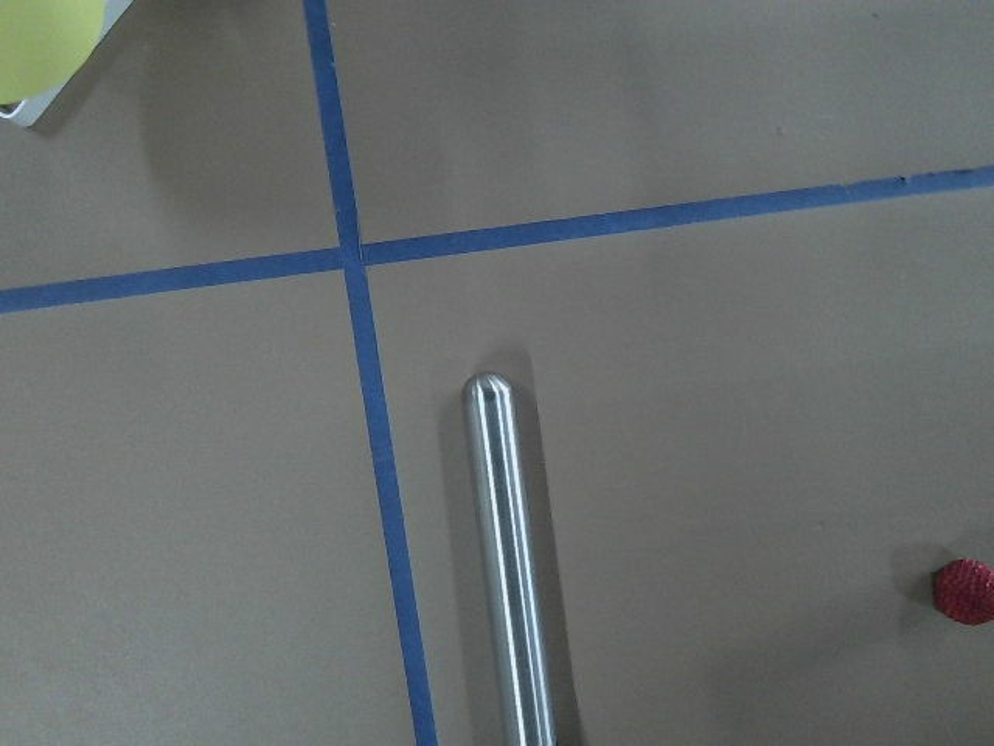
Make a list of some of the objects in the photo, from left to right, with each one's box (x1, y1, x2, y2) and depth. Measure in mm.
1. yellow-green round object: [0, 0, 104, 104], 231 mm
2. white box: [0, 0, 132, 127], 299 mm
3. silver metal rod: [464, 373, 554, 746], 335 mm

